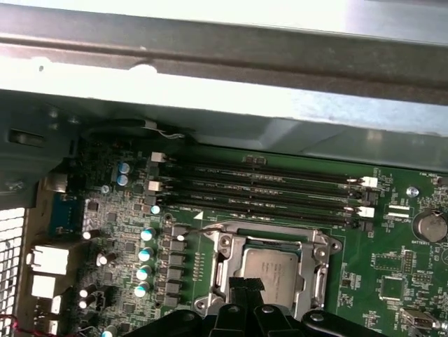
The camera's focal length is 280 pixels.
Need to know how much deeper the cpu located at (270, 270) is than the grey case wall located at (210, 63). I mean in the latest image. 138 millimeters
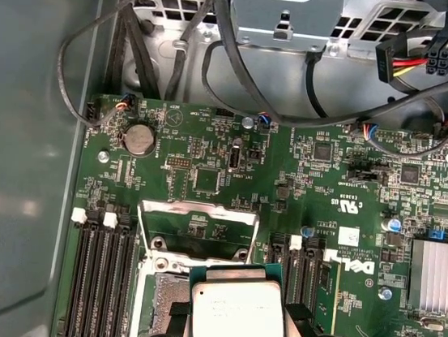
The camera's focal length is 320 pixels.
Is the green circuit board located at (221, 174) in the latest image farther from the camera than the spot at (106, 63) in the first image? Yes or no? Yes
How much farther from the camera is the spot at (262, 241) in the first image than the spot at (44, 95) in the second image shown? 28 millimeters
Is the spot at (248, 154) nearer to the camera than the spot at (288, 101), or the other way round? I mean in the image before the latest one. The spot at (288, 101)
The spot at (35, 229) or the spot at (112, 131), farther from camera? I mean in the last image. The spot at (112, 131)
